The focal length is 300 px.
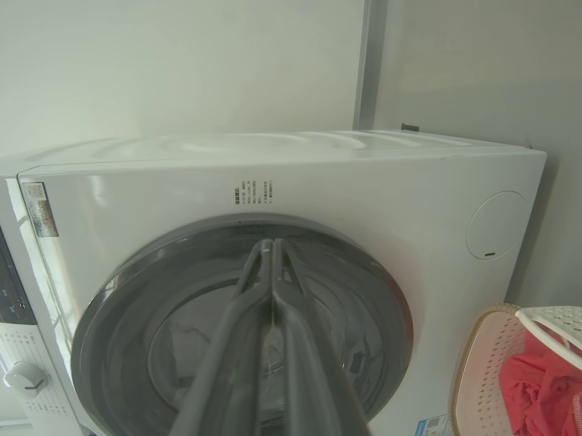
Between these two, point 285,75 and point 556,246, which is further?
point 285,75

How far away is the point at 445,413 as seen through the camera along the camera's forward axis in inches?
22.38

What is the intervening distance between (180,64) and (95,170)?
0.677 m

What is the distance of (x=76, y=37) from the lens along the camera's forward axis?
32.42 inches

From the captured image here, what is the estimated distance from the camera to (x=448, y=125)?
2.365 ft

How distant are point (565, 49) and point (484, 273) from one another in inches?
13.88

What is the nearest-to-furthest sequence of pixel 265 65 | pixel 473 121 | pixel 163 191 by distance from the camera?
1. pixel 163 191
2. pixel 473 121
3. pixel 265 65

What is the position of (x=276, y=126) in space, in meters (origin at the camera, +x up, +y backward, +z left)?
(0.299, -1.001, 0.048)

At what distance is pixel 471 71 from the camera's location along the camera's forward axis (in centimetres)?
64.4

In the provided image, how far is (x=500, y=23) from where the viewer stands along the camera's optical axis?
56.8 centimetres

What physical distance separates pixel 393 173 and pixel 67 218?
0.421 m

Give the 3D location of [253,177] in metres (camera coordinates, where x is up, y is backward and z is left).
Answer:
(0.051, -0.381, 0.048)

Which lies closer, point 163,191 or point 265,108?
point 163,191

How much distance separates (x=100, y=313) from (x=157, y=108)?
73.3cm

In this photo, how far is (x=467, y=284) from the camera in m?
0.482

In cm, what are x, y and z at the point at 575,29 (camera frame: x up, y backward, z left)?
(27.1, -43.1, -40.7)

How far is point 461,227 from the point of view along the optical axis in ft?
1.484

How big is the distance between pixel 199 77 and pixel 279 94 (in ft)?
0.803

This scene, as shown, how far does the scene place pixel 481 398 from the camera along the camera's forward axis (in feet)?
1.516

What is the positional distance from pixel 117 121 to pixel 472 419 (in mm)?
1130

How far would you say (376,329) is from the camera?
1.460 feet

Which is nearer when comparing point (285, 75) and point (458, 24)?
point (458, 24)

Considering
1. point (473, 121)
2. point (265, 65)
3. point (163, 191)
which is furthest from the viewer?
point (265, 65)
